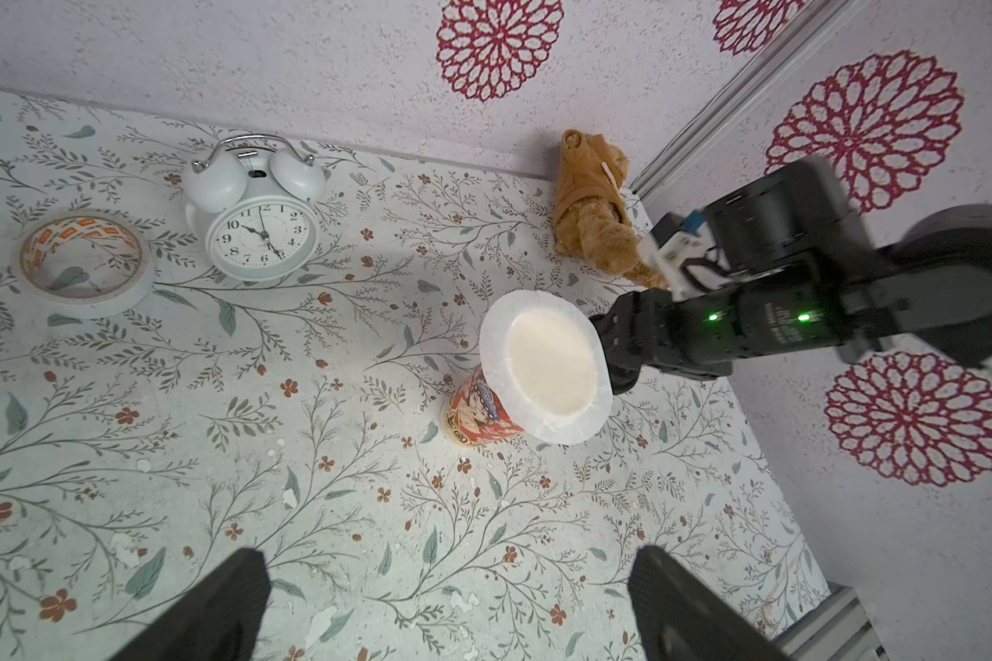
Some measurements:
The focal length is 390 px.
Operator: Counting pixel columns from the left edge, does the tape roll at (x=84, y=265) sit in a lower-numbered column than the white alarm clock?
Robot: Yes
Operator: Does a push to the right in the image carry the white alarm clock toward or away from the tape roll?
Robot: Away from
